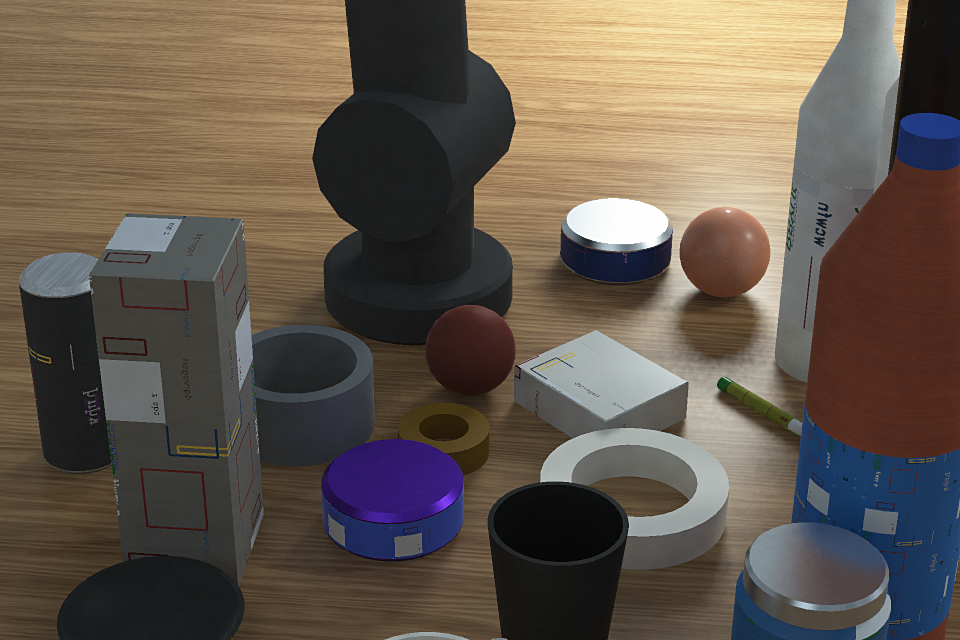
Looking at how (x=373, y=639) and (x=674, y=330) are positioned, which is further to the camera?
(x=674, y=330)

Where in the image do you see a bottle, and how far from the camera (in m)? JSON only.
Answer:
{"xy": [893, 379], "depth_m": 0.846}

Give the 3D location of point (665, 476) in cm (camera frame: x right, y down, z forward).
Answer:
(11.6, 9.8, 111.2)

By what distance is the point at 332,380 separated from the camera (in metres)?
1.193

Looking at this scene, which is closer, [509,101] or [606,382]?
[606,382]

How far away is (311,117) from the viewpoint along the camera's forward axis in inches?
63.41

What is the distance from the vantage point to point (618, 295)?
1325 millimetres

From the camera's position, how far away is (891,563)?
89.7 centimetres

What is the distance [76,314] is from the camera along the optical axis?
3.482 feet

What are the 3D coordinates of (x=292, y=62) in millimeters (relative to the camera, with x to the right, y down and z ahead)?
(-182, -250, 1726)

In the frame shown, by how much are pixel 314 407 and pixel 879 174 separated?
37.4 centimetres

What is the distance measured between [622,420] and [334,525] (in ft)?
0.672

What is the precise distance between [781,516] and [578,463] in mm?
128

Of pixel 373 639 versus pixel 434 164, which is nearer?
pixel 373 639

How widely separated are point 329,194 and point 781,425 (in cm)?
34.6

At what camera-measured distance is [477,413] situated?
1.149 meters

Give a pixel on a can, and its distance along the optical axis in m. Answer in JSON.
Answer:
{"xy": [392, 500], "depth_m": 1.038}

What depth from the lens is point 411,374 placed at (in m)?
1.226

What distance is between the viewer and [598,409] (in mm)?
1135
